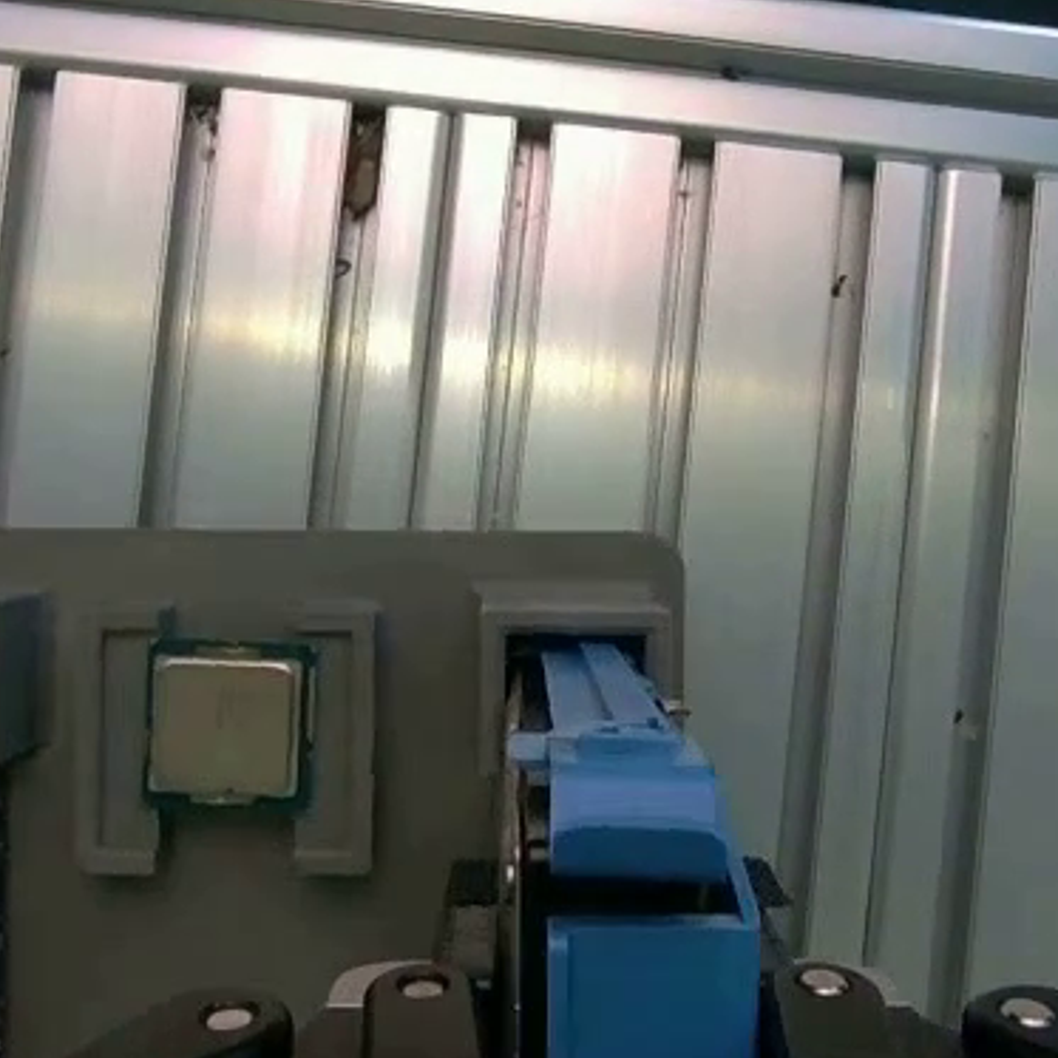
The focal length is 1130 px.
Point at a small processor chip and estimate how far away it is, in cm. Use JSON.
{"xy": [228, 699], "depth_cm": 24.1}
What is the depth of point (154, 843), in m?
0.246
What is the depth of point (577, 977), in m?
0.108
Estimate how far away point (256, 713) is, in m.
0.241
